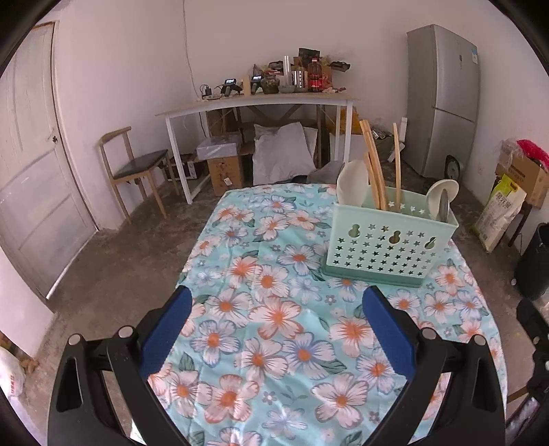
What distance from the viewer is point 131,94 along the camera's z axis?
121.9 cm

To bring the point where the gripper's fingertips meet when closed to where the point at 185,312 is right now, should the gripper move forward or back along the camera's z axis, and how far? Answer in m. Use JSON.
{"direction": "back", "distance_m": 0.033}

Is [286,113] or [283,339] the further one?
[286,113]

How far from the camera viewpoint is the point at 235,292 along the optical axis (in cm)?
31.0

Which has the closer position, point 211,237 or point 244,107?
point 211,237

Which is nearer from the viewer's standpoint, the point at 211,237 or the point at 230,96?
the point at 211,237

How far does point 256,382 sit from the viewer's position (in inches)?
8.27

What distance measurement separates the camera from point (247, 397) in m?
0.194

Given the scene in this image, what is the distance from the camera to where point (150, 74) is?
1.344 metres

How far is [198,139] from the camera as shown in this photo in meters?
2.258

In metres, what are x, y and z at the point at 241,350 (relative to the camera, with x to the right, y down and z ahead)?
(-0.043, 0.156, 0.242)

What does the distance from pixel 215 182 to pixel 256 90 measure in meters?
0.775

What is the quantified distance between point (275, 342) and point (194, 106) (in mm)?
1306

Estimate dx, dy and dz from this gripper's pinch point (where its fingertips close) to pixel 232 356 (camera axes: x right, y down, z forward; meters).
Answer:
(-0.054, 0.128, 0.104)

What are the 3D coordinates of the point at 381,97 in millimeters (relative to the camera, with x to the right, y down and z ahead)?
(1167, -1451, 1739)

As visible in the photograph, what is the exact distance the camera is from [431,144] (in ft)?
4.809

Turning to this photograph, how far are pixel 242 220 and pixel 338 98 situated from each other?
2.993 ft

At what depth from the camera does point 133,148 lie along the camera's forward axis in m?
1.426

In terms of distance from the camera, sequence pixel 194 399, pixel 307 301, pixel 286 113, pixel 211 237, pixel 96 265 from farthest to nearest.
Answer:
pixel 286 113
pixel 96 265
pixel 211 237
pixel 307 301
pixel 194 399

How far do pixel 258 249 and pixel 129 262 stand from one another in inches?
44.41

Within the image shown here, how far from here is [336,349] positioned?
23.7cm

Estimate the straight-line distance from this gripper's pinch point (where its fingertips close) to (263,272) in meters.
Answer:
0.204

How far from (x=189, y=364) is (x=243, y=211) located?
0.353m

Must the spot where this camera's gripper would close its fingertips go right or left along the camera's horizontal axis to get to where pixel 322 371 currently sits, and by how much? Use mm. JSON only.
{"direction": "right", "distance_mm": 60}

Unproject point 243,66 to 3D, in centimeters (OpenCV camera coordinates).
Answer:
(-33.9, -179.1, 176.5)

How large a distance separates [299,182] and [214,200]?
2.205 feet

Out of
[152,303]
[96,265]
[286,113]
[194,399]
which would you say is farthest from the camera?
[286,113]
